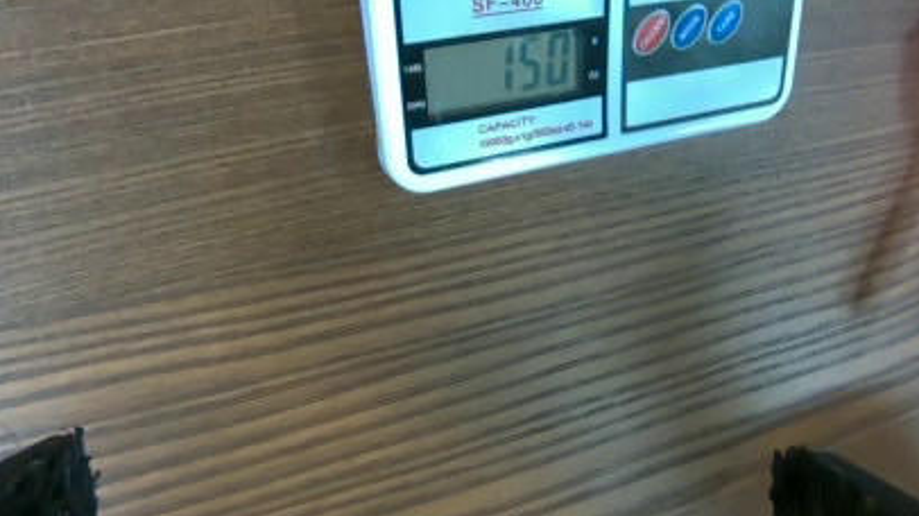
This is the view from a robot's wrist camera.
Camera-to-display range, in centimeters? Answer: 21.4 centimetres
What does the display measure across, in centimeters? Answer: 1.9 centimetres
